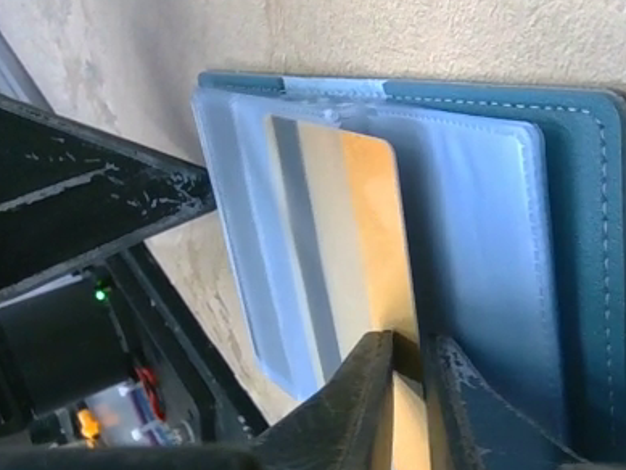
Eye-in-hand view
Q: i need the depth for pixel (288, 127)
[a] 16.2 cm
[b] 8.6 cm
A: [a]
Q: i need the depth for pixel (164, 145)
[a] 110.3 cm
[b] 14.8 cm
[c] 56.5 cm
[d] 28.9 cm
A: [d]
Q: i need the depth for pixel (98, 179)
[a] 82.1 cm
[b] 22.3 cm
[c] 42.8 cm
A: [b]
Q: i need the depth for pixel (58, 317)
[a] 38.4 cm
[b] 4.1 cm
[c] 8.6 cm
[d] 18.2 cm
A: [a]
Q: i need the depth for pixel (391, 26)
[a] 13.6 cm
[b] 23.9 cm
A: [a]
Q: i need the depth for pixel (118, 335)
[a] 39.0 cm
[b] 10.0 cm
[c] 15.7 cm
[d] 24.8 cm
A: [a]
